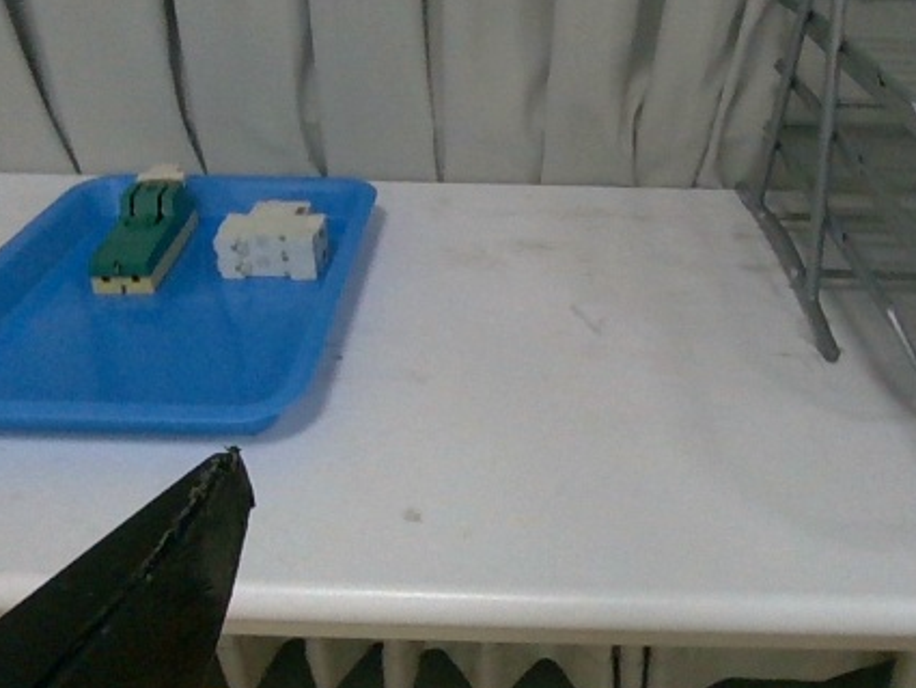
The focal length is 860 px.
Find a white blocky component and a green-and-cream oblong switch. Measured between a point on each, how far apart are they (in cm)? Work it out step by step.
White blocky component: pixel (272, 242), depth ≈ 63.7 cm
Green-and-cream oblong switch: pixel (143, 236), depth ≈ 65.1 cm
Offset across the image ≈ 10.3 cm
Depth offset = 65.1 - 63.7 = 1.4 cm
Straight-line distance = √(offset across the image² + depth offset²) = √(10.3² + 1.4²) = 10.4 cm
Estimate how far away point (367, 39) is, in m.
0.719
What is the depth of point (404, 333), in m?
0.597
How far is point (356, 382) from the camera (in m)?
0.548
